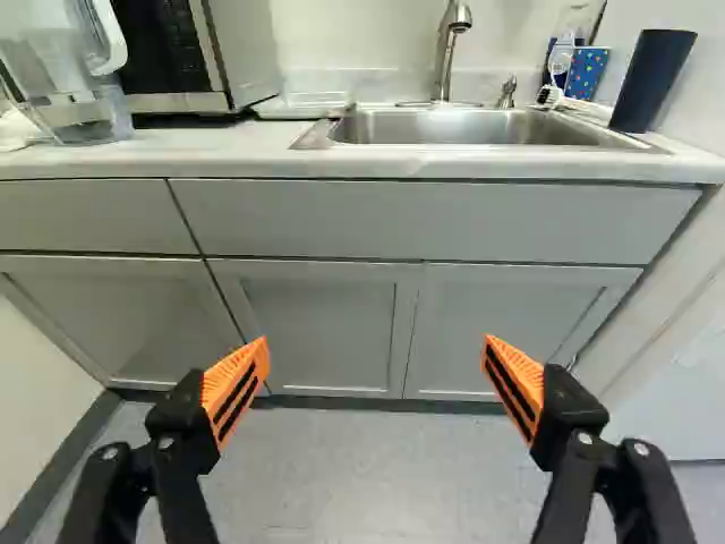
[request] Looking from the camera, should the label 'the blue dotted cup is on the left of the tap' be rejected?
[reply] yes
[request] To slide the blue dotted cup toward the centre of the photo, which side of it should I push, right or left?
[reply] right
